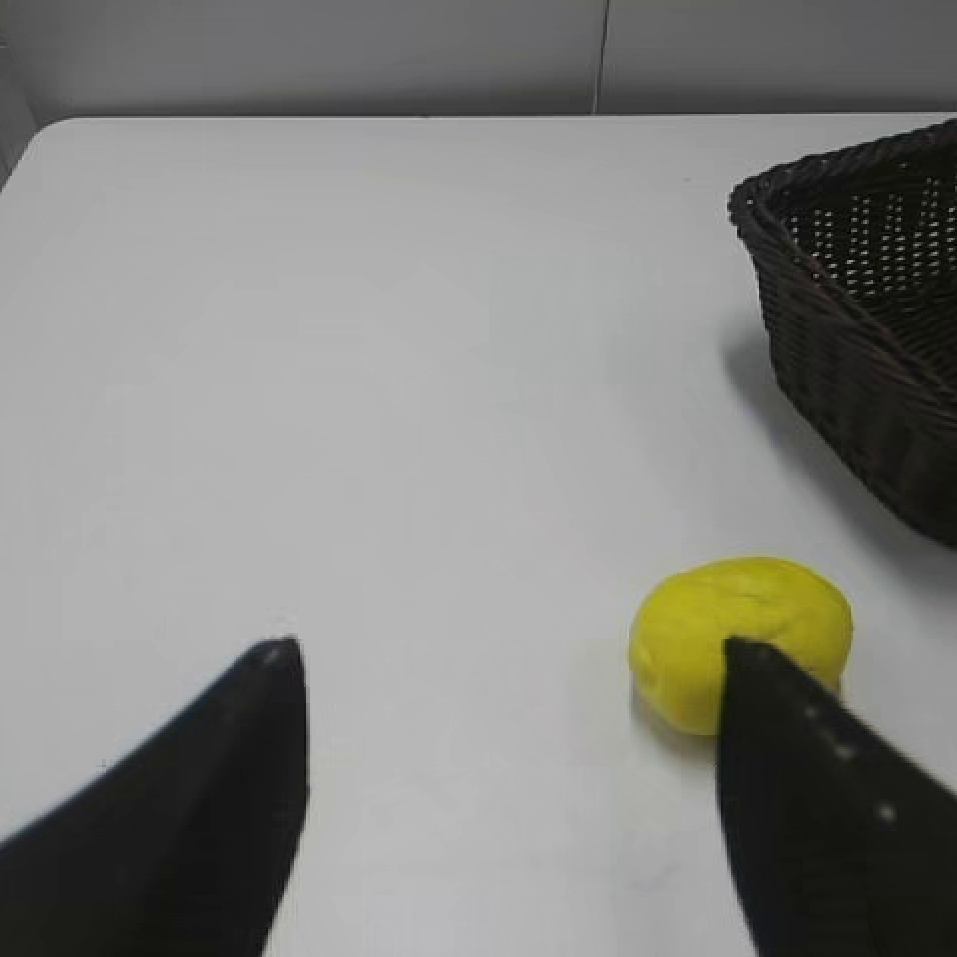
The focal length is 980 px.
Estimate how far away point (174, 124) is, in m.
0.723
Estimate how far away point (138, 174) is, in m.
0.676
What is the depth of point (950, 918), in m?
0.066
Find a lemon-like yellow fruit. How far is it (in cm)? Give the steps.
Pixel: (772, 600)
Edges: (635, 676), (846, 601)
Size in pixels = √((846 - 635)² + (676 - 601)²) = 224 px
Physical size ≈ 8.2 cm
Depth = focal length · physical size / size in pixels = 980 · 8.2 / 224 = 35.9 cm
